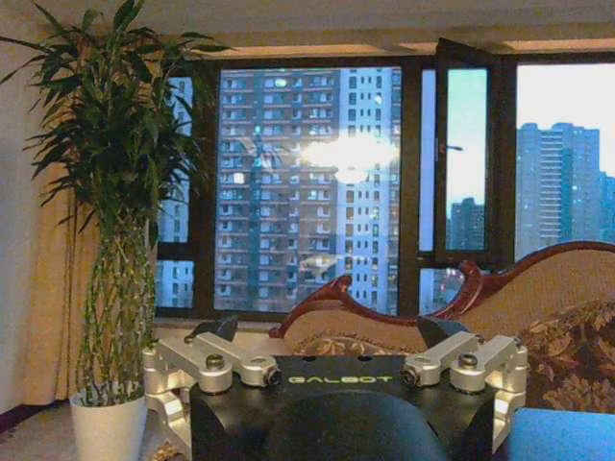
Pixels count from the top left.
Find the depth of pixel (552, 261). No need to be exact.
5ft
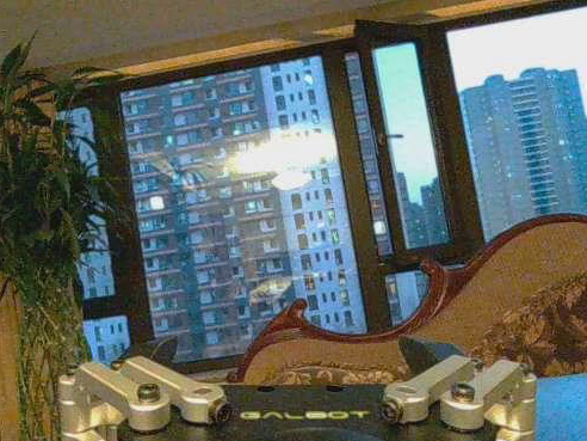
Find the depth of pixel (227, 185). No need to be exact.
9ft
